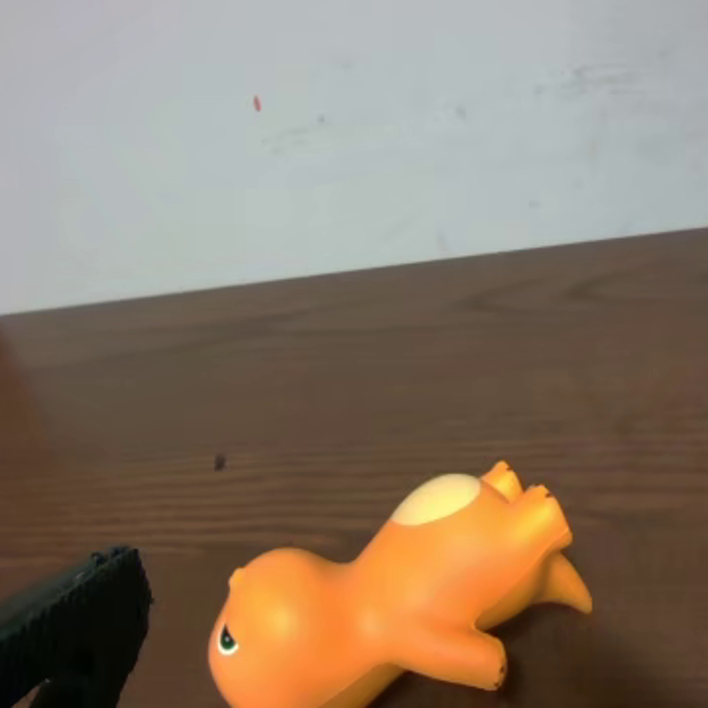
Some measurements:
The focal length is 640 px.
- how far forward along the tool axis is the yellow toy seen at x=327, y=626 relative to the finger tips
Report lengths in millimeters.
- approx. 84 millimetres
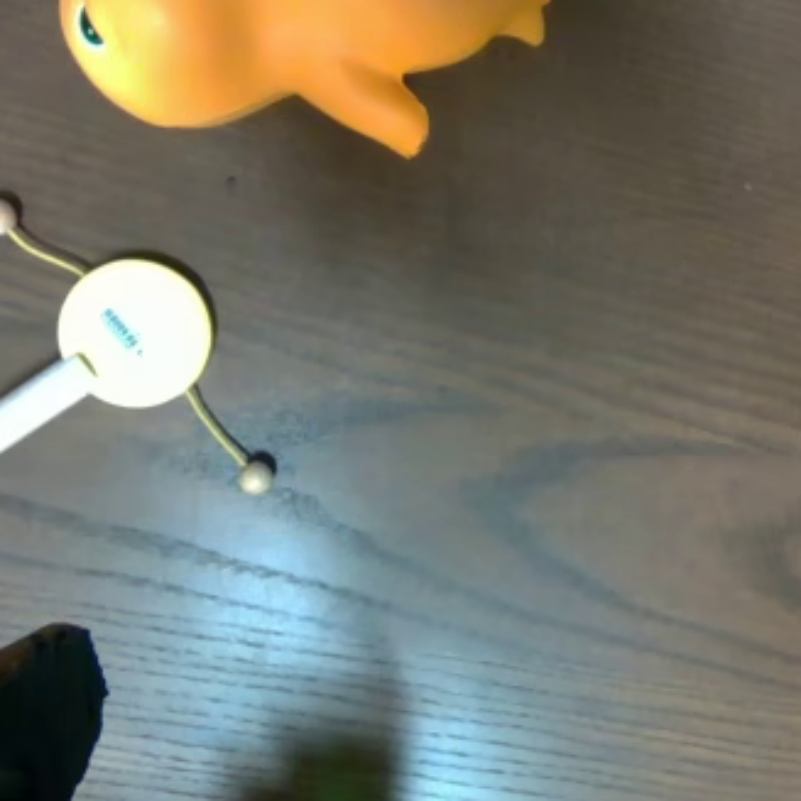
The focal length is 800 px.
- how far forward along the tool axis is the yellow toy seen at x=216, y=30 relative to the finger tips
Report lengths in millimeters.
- approx. 163 millimetres
